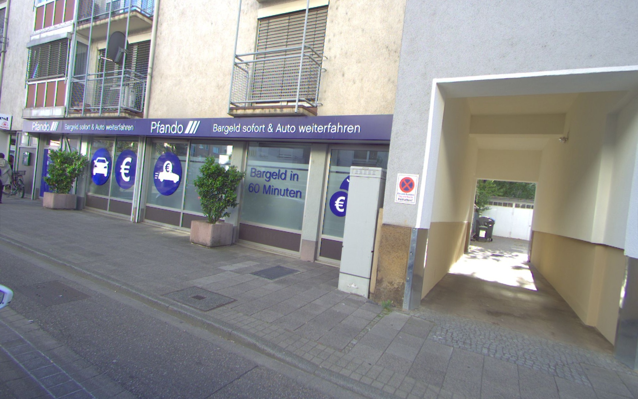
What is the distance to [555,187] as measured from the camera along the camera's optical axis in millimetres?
8713

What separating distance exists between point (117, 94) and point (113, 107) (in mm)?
387

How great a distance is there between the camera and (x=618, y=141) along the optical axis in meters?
4.73

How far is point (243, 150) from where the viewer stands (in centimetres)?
790

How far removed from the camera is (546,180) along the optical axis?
10.6 meters

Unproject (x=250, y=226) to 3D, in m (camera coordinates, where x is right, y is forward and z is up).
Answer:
(-1.66, 7.80, -0.42)

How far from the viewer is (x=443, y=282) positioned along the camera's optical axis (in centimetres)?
684

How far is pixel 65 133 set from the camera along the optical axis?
430 inches

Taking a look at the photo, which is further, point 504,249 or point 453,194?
point 504,249

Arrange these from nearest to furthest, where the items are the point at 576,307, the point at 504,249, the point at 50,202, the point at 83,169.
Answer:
1. the point at 576,307
2. the point at 50,202
3. the point at 83,169
4. the point at 504,249

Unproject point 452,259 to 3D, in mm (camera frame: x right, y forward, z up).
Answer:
(3491, 8672, -1310)

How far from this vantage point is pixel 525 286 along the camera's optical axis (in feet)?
24.7

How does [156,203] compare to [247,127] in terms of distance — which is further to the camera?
[156,203]

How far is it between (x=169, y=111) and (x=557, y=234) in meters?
10.5

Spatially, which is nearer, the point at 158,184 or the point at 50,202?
the point at 158,184

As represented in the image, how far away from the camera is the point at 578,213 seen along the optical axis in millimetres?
5985

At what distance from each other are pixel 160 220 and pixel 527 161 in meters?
13.2

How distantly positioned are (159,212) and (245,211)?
2.98m

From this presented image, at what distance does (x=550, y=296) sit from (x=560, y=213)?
6.85ft

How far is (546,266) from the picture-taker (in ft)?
30.2

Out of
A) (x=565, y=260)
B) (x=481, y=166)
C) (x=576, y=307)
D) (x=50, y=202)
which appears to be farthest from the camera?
(x=481, y=166)

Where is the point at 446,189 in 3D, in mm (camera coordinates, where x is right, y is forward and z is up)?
(2427, 6315, 359)

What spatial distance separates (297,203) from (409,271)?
3348 millimetres
